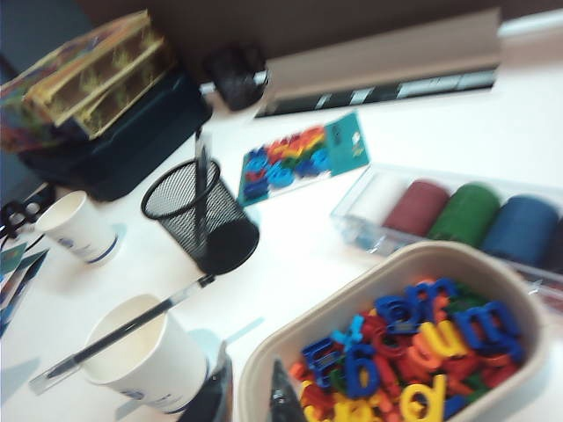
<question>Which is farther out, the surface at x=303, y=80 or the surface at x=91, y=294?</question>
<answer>surface at x=303, y=80</answer>
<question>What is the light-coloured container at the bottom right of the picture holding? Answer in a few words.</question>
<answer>Colourful plastic letters</answer>
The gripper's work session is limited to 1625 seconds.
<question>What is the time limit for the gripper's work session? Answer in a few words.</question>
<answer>1625 seconds</answer>
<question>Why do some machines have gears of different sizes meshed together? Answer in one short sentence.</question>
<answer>Gears of different sizes change the speed and turning force passed from one shaft to another.</answer>
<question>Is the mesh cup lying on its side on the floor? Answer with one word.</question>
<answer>No</answer>
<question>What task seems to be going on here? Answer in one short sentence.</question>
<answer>A gripper seems to be handling or sorting small items on a cluttered white table.</answer>
